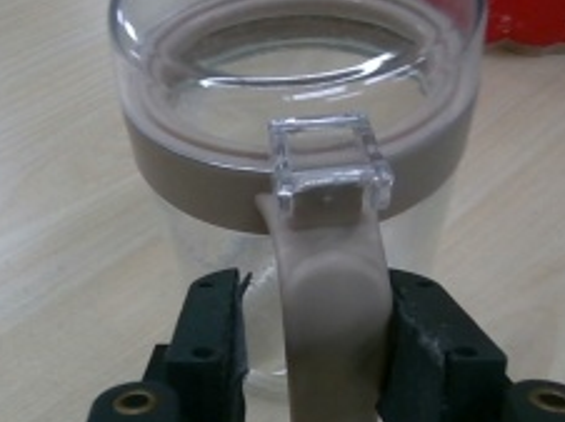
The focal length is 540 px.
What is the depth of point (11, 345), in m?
0.188
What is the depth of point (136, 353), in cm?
18.4
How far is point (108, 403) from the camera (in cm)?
7.0
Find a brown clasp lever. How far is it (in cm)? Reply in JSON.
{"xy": [336, 350], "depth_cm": 8.9}
